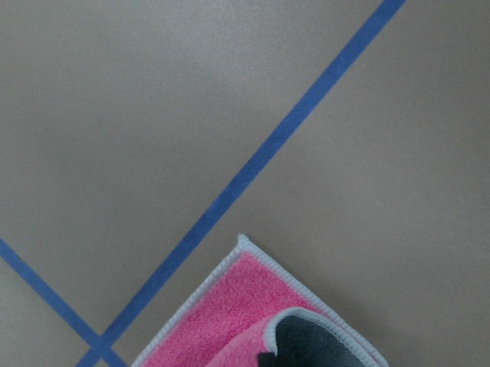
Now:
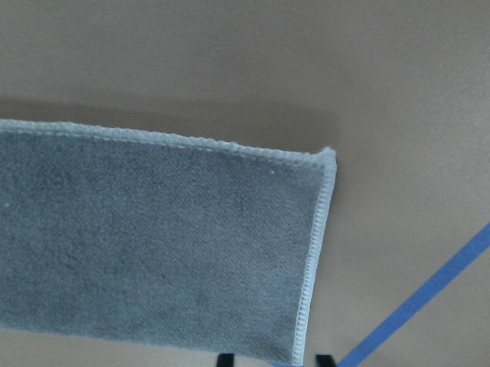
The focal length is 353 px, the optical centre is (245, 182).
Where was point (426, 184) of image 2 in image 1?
out of view
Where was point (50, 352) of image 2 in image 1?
out of view
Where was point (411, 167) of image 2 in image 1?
out of view
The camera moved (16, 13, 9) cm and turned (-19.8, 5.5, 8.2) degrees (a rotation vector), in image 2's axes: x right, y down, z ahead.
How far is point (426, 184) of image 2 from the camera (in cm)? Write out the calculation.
Match in image 1: out of view, so can't triangulate
Estimated depth ≈ 17.8 cm
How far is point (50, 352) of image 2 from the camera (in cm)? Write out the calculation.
Match in image 1: out of view, so can't triangulate
Estimated depth ≈ 23.3 cm
